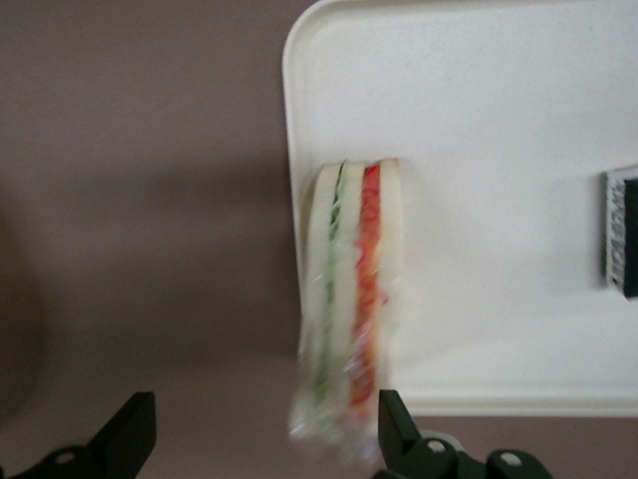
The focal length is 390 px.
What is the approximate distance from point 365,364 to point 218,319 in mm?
131

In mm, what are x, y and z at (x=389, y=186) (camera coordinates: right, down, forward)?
(36, -31, 208)

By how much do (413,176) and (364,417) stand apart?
141mm

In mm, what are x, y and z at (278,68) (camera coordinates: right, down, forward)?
(-25, -104, 227)

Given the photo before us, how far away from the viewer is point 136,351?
11.58 inches

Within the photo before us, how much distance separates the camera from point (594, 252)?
246 mm

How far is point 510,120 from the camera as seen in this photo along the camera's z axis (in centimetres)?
22.5

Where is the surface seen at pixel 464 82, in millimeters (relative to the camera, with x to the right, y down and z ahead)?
(82, -93, 221)

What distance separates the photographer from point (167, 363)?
0.295m

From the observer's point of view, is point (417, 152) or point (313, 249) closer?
point (313, 249)

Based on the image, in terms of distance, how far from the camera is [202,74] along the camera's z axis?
9.07 inches

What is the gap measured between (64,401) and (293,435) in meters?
0.189

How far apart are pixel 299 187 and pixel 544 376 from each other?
0.219 metres

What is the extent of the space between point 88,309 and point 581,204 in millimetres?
345

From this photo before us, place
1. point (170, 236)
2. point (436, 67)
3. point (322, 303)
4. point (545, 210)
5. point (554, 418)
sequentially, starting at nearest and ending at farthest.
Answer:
1. point (322, 303)
2. point (436, 67)
3. point (545, 210)
4. point (170, 236)
5. point (554, 418)

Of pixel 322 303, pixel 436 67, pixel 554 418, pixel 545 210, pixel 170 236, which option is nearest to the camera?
pixel 322 303

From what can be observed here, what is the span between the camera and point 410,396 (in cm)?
28.7

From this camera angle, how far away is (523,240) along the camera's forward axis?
0.246 metres

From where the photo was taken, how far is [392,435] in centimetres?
13.0

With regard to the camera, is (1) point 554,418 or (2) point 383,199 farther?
(1) point 554,418

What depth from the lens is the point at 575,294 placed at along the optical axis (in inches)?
10.02

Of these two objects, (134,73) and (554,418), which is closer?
(134,73)

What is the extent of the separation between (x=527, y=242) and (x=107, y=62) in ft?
0.931
